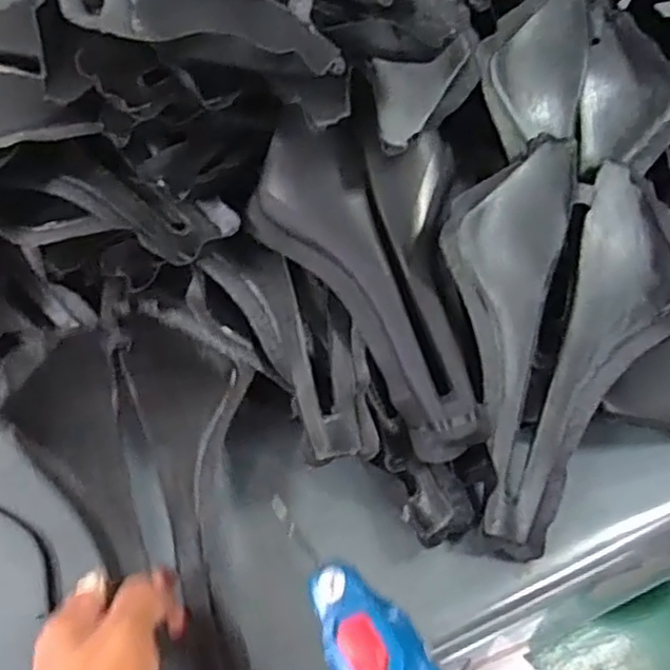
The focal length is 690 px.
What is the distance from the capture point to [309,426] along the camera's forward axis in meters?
0.39

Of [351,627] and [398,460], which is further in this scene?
[398,460]

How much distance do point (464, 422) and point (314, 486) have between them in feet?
0.35

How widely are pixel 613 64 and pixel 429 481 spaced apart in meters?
0.29

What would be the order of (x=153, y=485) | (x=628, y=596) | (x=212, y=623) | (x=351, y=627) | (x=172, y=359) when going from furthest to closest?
(x=628, y=596) → (x=172, y=359) → (x=153, y=485) → (x=212, y=623) → (x=351, y=627)

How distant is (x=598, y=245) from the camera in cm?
40.9

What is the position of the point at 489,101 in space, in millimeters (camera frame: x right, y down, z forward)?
(93, -141, 418)

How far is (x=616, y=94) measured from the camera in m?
0.44

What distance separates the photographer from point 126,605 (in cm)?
30.6

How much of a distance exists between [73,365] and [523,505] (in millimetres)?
284

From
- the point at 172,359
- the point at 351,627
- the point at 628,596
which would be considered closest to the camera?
the point at 351,627

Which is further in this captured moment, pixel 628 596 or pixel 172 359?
pixel 628 596

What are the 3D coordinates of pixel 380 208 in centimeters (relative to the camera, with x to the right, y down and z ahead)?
(2.8, -7.7, 42.2)

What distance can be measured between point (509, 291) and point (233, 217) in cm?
16.7

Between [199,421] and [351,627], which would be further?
[199,421]

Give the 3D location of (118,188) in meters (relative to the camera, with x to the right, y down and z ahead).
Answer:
(-0.135, -0.091, 0.431)

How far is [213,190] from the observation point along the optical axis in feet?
1.35

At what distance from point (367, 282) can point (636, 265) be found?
15.8 centimetres

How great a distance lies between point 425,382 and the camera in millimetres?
386

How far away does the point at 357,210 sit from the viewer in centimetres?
40.9

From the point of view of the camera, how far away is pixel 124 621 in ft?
0.97

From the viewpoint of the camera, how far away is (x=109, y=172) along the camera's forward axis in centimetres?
44.1

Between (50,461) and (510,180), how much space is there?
30.0cm
